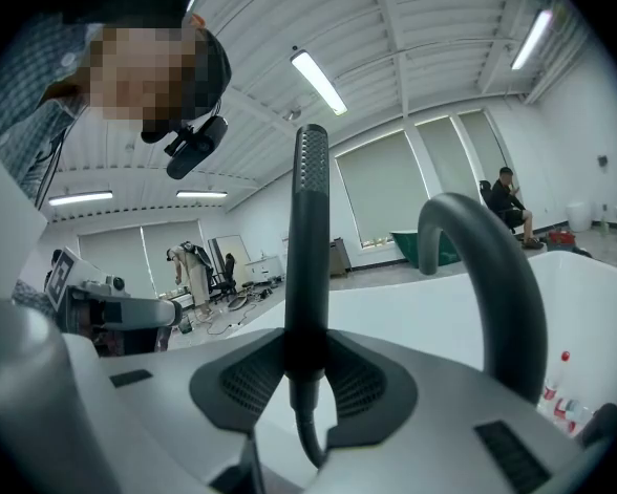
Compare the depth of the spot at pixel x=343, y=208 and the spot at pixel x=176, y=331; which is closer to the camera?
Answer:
The closer one is the spot at pixel x=176, y=331.
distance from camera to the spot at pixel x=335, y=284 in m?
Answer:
3.03 m from the camera.
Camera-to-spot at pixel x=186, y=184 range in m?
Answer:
I'd estimate 3.11 m.
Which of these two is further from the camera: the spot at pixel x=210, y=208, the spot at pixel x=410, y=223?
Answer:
The spot at pixel x=210, y=208 is more distant.
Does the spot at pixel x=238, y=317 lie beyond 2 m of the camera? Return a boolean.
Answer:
true
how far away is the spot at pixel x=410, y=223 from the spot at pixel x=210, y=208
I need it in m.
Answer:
Looks like 5.96 m.
